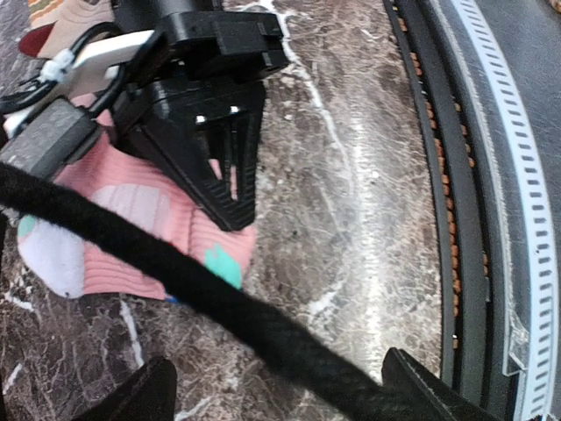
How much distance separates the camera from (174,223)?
171mm

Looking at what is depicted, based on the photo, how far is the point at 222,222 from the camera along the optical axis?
0.161 meters

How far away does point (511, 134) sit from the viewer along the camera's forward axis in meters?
0.195

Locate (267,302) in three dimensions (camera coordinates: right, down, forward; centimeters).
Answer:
(-0.3, 5.4, 17.6)

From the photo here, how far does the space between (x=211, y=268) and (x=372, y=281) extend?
98 mm

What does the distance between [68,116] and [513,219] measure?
0.279 meters

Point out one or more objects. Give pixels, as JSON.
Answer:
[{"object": "black cable", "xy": [176, 273]}]

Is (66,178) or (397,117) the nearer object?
(66,178)

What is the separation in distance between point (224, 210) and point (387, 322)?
0.121 meters

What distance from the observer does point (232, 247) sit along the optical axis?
0.163m

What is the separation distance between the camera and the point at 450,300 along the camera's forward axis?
0.174m

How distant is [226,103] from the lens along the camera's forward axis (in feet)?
0.453

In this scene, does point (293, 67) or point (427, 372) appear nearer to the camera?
point (427, 372)

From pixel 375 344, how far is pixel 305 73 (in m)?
0.195

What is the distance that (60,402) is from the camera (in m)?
0.158

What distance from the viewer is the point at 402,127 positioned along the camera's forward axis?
20.0 cm

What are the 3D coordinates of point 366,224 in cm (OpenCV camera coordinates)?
(6.0, 0.8, 18.5)

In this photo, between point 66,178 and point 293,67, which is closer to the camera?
point 66,178
